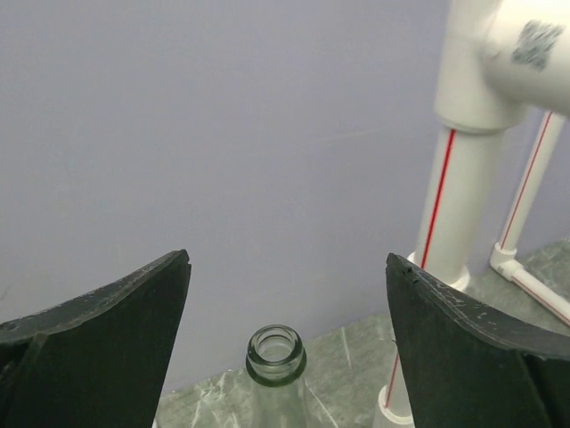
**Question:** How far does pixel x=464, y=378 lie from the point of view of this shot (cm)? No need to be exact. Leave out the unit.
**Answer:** 8

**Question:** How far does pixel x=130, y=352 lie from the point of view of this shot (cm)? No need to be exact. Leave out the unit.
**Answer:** 10

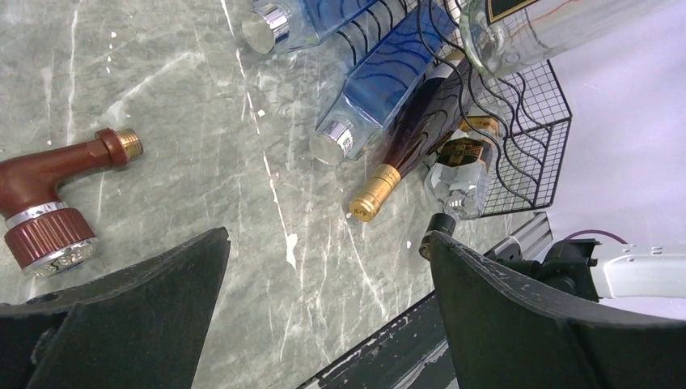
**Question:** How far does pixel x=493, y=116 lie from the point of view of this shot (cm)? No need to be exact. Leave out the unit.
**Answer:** 50

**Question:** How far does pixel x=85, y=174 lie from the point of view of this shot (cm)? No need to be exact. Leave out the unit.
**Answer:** 24

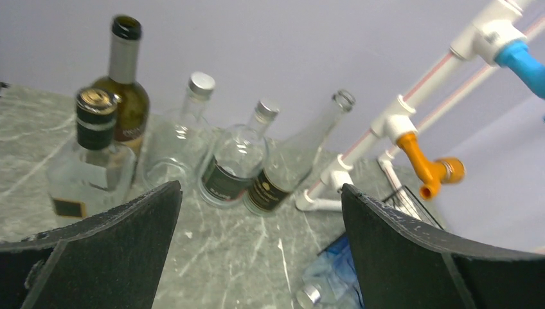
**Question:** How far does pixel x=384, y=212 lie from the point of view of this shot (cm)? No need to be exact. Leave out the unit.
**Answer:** 10

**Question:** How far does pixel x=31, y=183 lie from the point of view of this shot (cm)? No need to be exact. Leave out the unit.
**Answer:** 41

